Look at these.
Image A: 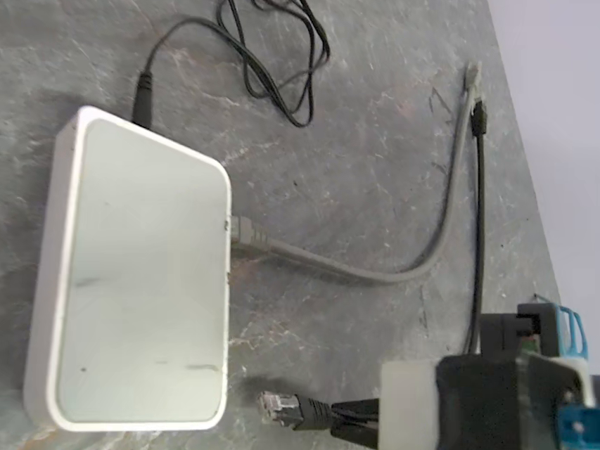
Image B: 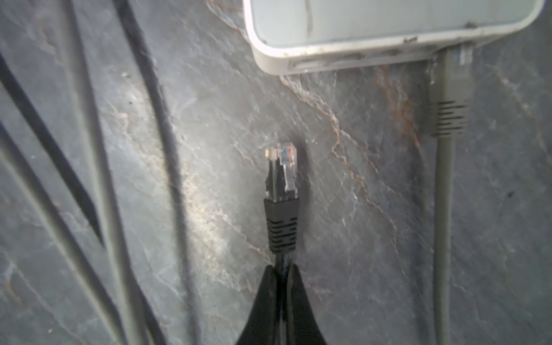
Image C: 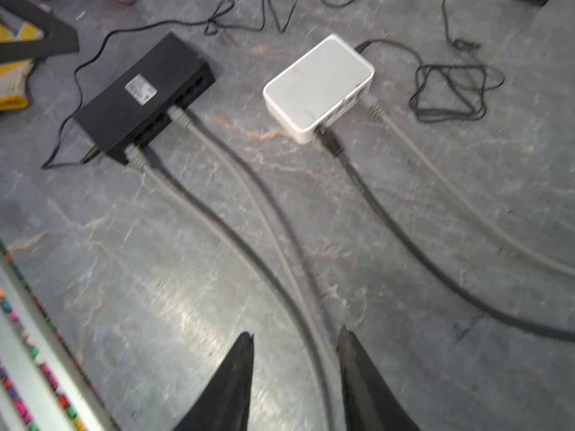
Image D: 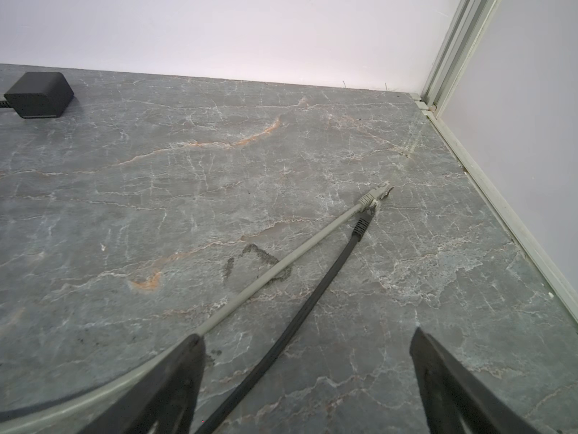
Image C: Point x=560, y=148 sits 22.4 cm from the camera.
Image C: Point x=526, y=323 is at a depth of 19.3 cm.
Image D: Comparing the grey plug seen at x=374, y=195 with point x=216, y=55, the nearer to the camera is the grey plug seen at x=374, y=195.
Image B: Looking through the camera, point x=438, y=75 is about 8.1 cm away.
